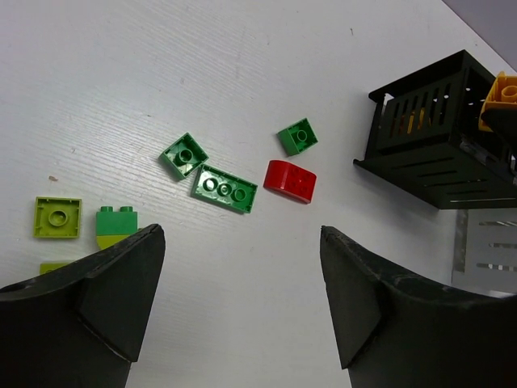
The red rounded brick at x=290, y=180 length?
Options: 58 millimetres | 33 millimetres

58 millimetres

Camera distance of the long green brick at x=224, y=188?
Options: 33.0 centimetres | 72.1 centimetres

33.0 centimetres

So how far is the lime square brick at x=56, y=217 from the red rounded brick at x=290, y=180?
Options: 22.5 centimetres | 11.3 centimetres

22.5 centimetres

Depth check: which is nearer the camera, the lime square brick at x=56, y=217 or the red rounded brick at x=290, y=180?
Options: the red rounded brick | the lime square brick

the lime square brick

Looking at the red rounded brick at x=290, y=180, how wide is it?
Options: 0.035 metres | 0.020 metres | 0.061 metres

0.035 metres

